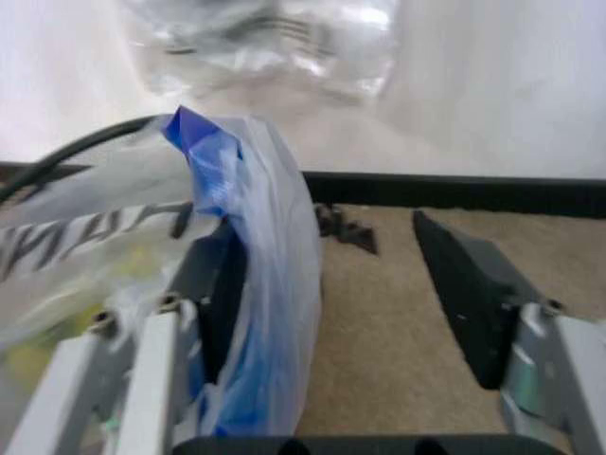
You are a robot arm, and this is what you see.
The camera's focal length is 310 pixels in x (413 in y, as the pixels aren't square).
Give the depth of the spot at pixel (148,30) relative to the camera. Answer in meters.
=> About 0.370 m.
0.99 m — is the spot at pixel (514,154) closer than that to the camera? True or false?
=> True.
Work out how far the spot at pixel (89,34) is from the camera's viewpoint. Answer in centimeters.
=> About 47.2 cm.
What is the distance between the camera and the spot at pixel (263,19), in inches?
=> About 14.7 in.
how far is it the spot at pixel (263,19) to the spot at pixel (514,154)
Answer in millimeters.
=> About 380 mm.
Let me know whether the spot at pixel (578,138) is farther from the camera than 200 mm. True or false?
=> True.
